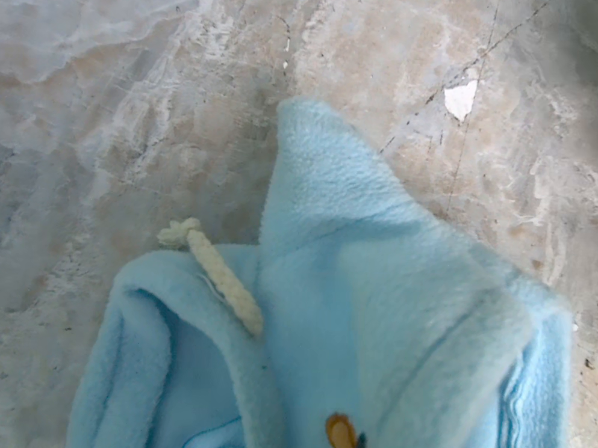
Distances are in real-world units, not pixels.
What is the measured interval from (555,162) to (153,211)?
0.177m

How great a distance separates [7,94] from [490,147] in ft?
0.616

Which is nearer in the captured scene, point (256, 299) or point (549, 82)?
point (256, 299)

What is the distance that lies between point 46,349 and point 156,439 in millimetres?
48

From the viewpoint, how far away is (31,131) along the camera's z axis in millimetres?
162

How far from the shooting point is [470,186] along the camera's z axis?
0.171 metres

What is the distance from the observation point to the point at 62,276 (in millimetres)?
156

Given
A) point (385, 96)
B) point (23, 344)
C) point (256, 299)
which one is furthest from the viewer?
point (385, 96)

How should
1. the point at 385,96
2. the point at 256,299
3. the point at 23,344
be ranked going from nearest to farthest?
the point at 256,299 → the point at 23,344 → the point at 385,96

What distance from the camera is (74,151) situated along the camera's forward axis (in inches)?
6.37

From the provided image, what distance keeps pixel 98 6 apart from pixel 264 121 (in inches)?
2.82

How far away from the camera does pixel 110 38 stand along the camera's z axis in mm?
168

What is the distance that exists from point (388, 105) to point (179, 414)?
0.439 feet

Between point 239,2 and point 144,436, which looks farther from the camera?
point 239,2

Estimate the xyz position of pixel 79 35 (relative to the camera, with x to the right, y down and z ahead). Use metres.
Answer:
(-0.078, -0.065, 0.167)

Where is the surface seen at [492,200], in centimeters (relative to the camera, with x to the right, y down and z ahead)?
(8.8, -1.0, 17.1)

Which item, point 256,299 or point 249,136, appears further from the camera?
point 249,136

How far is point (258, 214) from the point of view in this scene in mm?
163

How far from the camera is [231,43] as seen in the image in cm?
17.1

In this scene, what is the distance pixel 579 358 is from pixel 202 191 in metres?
0.177

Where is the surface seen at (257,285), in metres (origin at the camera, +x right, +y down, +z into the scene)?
(-0.012, 0.018, 0.131)

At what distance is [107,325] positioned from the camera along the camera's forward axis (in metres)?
0.135

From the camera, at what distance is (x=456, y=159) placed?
0.172m
